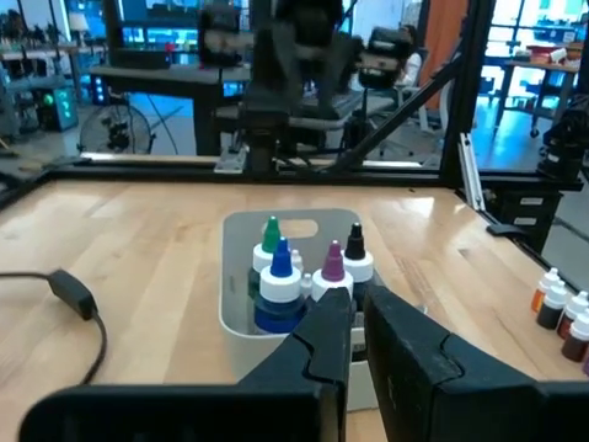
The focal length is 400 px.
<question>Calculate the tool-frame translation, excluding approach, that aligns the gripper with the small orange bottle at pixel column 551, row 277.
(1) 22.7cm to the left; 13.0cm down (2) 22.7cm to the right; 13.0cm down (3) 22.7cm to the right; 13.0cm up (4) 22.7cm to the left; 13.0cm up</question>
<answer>(2) 22.7cm to the right; 13.0cm down</answer>
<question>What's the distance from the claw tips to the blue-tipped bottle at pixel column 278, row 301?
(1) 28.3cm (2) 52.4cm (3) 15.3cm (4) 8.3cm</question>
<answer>(3) 15.3cm</answer>
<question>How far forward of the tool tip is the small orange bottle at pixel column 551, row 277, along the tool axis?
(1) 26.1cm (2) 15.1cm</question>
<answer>(1) 26.1cm</answer>
